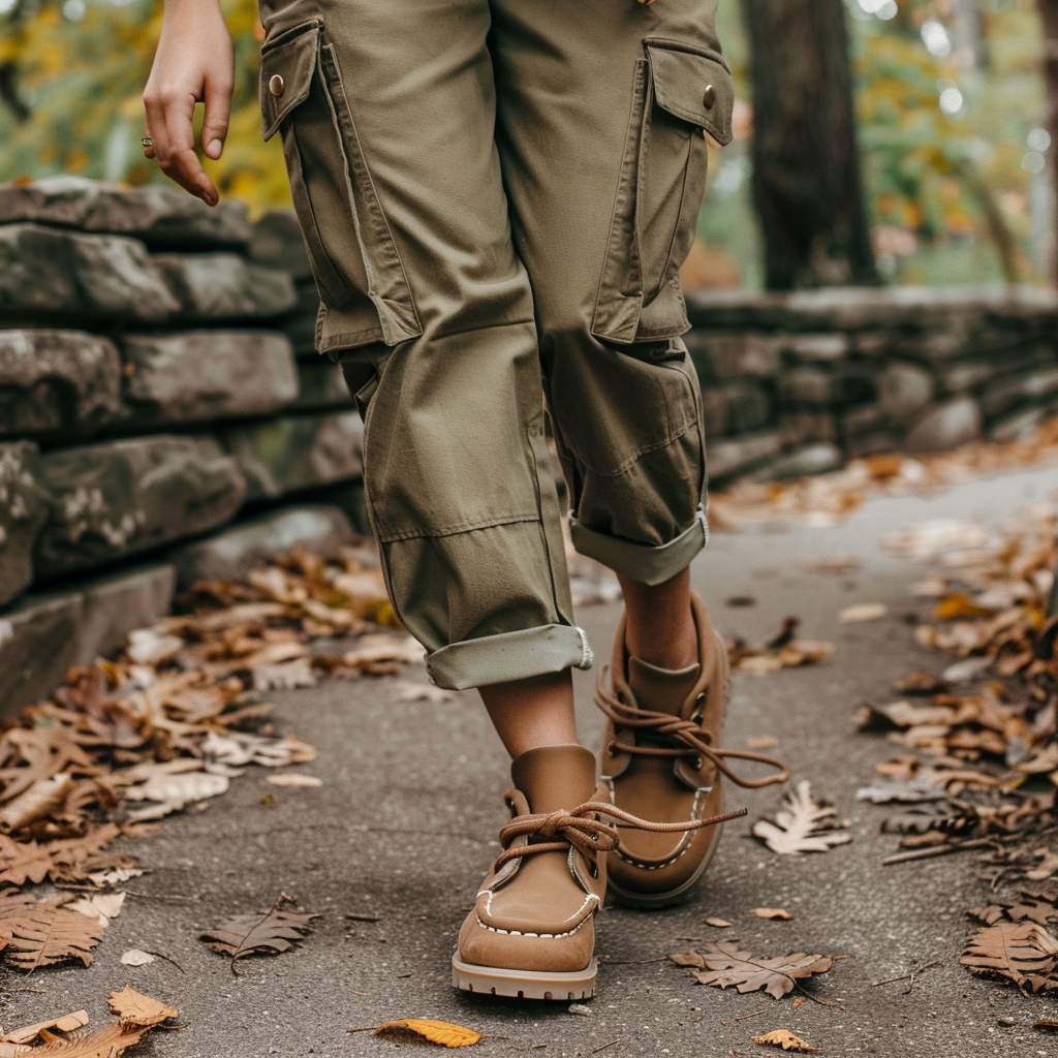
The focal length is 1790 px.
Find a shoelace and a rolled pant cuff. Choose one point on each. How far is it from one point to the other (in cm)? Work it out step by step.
Shoelace: pixel (585, 831), depth ≈ 138.3 cm
Rolled pant cuff: pixel (509, 656), depth ≈ 136.8 cm
Gap across the image ≈ 14.8 cm
Depth gap = 138.3 − 136.8 = 1.5 cm
Total distance = √(gap across the image² + depth gap²) = √(14.8² + 1.5²) = 14.9 cm
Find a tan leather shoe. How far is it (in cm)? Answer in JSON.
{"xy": [667, 765], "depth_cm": 157.3}
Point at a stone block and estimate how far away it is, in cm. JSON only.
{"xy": [131, 498], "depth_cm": 225.5}
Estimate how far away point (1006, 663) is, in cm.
206.8
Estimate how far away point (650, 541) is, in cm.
150.3
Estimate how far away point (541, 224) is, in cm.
141.8
